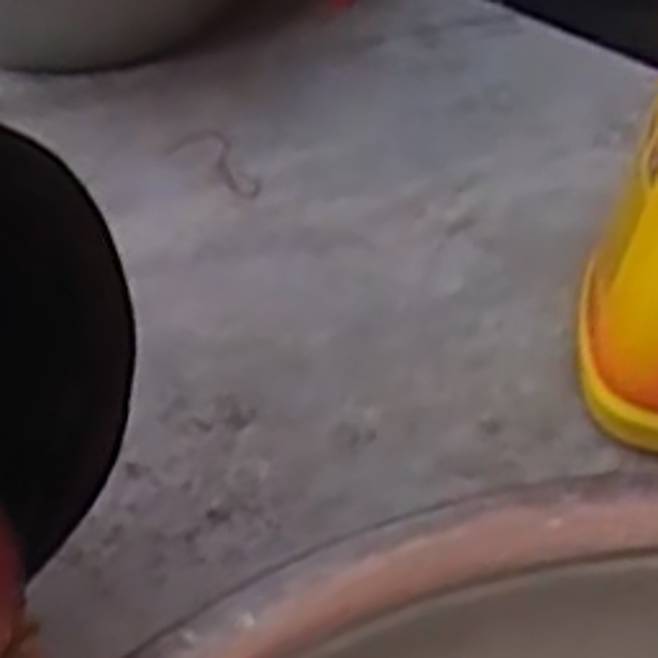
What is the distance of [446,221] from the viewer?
86.0 cm

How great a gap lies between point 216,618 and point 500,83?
55.1 centimetres

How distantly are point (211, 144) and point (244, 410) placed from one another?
18.8 centimetres

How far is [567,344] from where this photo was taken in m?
0.81

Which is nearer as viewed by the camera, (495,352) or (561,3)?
(495,352)

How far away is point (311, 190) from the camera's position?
87.4 centimetres

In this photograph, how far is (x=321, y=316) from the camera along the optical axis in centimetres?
82.1

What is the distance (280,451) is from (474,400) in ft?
0.36

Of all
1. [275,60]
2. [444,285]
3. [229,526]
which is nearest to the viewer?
[229,526]

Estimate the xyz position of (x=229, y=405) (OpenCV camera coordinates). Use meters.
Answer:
(-0.054, 0.041, 0.778)

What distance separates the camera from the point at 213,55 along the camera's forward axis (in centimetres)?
92.4

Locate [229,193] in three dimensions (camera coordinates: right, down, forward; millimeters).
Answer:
(-60, -82, 870)

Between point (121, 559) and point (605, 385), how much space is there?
26.4 cm

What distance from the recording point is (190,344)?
31.31 inches

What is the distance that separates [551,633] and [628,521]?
5.1 cm

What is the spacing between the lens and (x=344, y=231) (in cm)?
85.7

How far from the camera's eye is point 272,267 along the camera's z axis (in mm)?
839

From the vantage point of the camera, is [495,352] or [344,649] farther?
[495,352]

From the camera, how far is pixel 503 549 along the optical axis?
523mm

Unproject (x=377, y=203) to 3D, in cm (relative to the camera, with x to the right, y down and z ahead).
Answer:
(2.9, -7.6, 87.5)

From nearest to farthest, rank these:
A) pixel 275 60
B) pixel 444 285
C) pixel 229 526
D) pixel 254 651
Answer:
pixel 254 651
pixel 229 526
pixel 444 285
pixel 275 60

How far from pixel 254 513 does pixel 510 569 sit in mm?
246

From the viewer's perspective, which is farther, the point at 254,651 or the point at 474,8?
the point at 474,8
